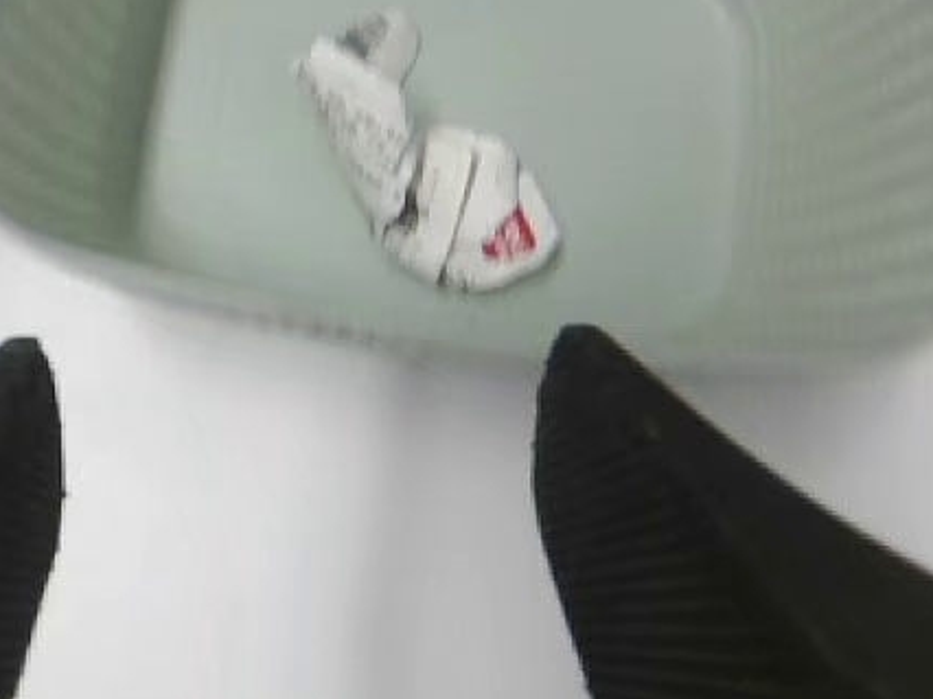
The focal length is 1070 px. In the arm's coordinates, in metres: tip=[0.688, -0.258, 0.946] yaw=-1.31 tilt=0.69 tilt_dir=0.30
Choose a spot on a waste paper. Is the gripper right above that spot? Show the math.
Waste paper: pixel (425, 163)
Where the gripper would land: (315, 458)
Error right in the image: about 0.029 m
Error up in the image: about 0.071 m
Image right, in the arm's axes = (cos(yaw), sin(yaw)) = (cos(-1.31), sin(-1.31)) = (0.258, -0.966)
Image up, in the arm's axes = (-sin(yaw), cos(yaw)) = (0.966, 0.258)
Move = error right * image right + error up * image up = 0.029 * (0.258, -0.966) + 0.071 * (0.966, 0.258) = (0.076, -0.010) m
Goal = tip + move = (0.688, -0.258) + (0.076, -0.010) = (0.764, -0.268) m
Distance to move = sqrt(0.076^2 + (-0.010)^2) = 0.077 m
Lined up (within 0.02 m)? 0.077 >= 0.02, so no
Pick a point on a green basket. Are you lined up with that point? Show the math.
Green basket: pixel (51, 147)
Where the gripper would land: (315, 458)
Error right in the image: about -0.058 m
Error up in the image: about 0.067 m
Image right, in the arm's axes = (cos(yaw), sin(yaw)) = (cos(-1.31), sin(-1.31)) = (0.258, -0.966)
Image up, in the arm's axes = (-sin(yaw), cos(yaw)) = (0.966, 0.258)
Move = error right * image right + error up * image up = -0.058 * (0.258, -0.966) + 0.067 * (0.966, 0.258) = (0.050, 0.073) m
Goal = tip + move = (0.688, -0.258) + (0.050, 0.073) = (0.738, -0.185) m
Distance to move = sqrt(0.050^2 + 0.073^2) = 0.088 m
Lined up (within 0.02 m)? 0.088 >= 0.02, so no
